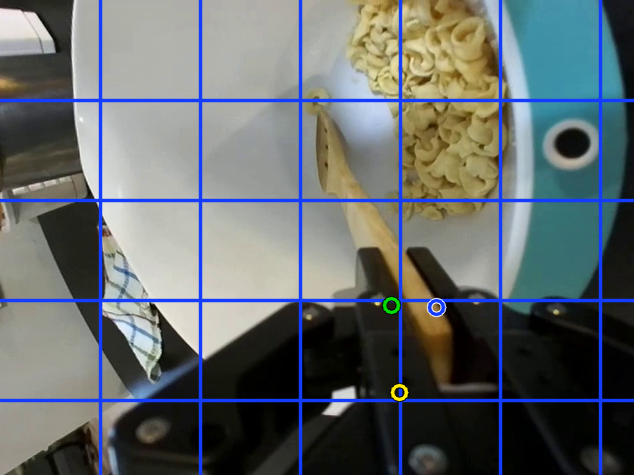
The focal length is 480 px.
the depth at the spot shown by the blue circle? It's roughly 133mm from the lens.
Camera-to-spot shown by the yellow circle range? I'd estimate 87mm.
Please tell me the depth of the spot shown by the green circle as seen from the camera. 127mm.
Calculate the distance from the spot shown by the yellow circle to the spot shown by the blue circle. About 51mm, straight-line.
